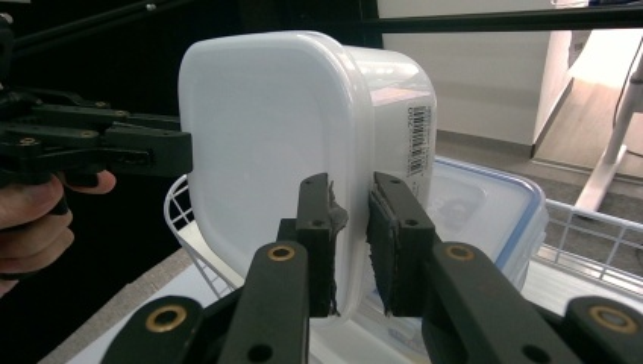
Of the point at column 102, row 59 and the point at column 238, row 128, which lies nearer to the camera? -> The point at column 238, row 128
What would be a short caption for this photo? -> Gripper holding a white container
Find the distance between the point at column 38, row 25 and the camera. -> 81.2 cm
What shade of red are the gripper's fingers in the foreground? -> The gripper's fingers aren't red; they are black or dark grey.
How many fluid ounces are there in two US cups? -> There are 16 US fluid ounces in two US cups.
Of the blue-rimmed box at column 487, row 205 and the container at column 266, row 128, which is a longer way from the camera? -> The blue-rimmed box
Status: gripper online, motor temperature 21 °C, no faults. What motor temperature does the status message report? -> 21 °C
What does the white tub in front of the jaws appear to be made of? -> It appears to be made of plastic.
